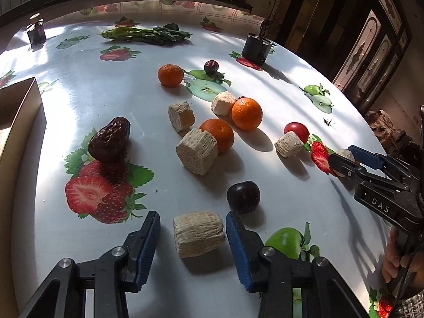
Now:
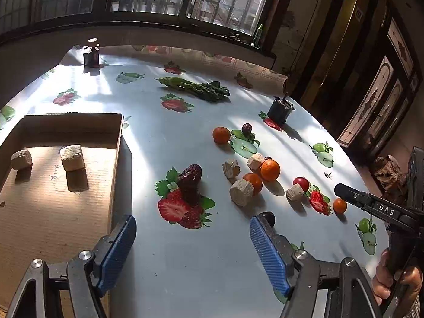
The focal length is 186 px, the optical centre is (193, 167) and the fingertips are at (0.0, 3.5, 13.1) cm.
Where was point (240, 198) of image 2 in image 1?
[193, 162]
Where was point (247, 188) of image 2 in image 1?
[203, 143]
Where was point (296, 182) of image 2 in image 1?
[290, 129]
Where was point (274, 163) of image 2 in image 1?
[251, 102]
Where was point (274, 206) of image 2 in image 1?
[258, 168]
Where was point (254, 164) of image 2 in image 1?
[221, 108]
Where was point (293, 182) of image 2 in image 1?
[285, 129]
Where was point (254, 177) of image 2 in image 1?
[219, 124]
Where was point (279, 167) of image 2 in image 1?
[260, 108]
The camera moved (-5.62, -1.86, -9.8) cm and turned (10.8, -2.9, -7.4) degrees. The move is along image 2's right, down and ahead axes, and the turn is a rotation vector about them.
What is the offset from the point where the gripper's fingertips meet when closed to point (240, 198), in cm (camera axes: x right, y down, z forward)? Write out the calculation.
In image 1: (193, 162)
Lens distortion: small
Without the rotation = (193, 162) rotated by (-10.8, 2.9, 7.4) degrees = (201, 198)
Shift in x = 201 - 240 = -39 px
Pixels from centre = 201 - 193 = 8 px
Depth = (focal length * move right - pixels from centre * move ahead) / shift = (186 * (-5.62) - 8 * (-9.8)) / (-39) = (-1045.32 - (-78.4)) / (-39) = -966.92 / (-39) = 24.8 cm
Right of the camera ~ 6.5 cm
Down from the camera ~ 4.4 cm
From the fingertips = (right, down, depth) - fingertips = (6.5, 4.4, 24.8) - (0.0, 3.5, 13.1) = (6.5, 0.9, 11.7) cm
If I closed now, would that point be between the fingertips? no
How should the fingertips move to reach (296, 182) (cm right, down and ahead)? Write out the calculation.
In image 1: (290, 129)
Lens distortion: too large to triangulate
Depth by eye ~ 28.8 cm
Right of the camera ~ 18.1 cm
Down from the camera ~ 2.7 cm
From the fingertips = (right, down, depth) - fingertips = (18.1, 2.7, 28.8) - (0.0, 3.5, 13.1) = (18.1, -0.8, 15.7) cm
If I closed now, would that point be between the fingertips? no
